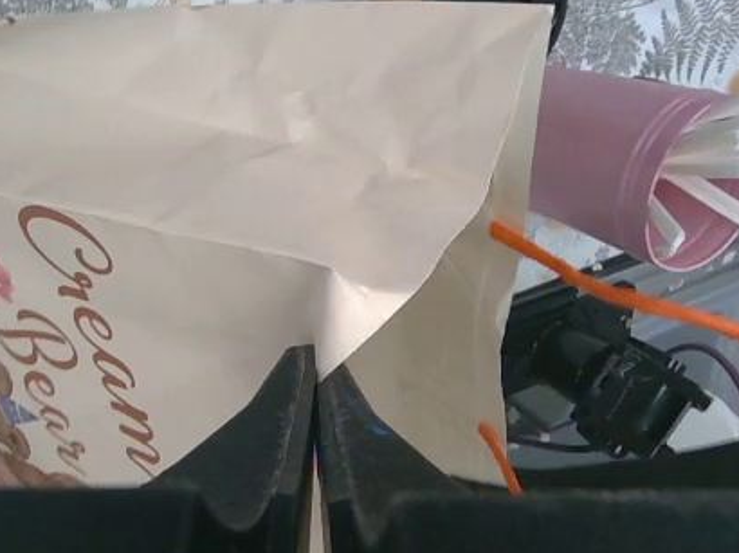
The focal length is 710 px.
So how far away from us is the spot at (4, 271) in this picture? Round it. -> 18 cm.
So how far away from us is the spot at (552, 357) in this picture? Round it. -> 61 cm.
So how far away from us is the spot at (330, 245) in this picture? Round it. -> 14 cm.
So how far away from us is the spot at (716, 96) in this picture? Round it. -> 40 cm.
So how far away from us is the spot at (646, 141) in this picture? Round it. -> 40 cm.
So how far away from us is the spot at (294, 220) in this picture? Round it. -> 15 cm.
